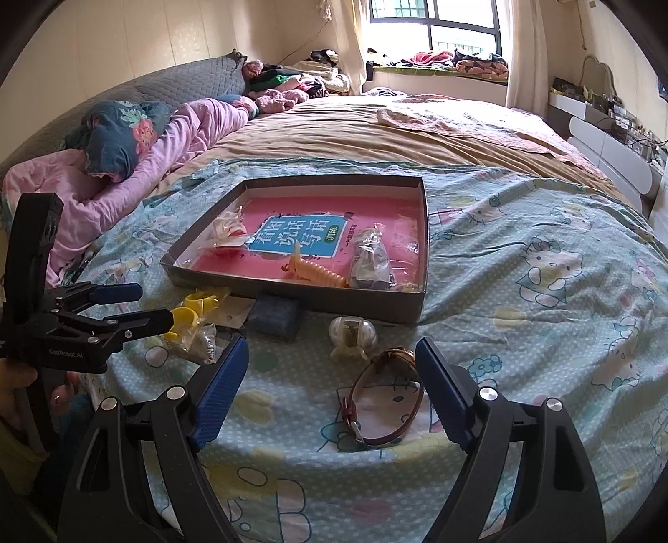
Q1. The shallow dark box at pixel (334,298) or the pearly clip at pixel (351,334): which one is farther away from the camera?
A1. the shallow dark box

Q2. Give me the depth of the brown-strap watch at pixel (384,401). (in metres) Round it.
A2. ~0.17 metres

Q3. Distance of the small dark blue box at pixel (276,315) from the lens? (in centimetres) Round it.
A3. ~21 centimetres

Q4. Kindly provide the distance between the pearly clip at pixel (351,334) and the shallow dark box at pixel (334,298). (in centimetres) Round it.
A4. ~4 centimetres

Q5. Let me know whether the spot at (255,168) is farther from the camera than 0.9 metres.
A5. no

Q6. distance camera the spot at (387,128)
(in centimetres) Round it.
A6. ~67 centimetres

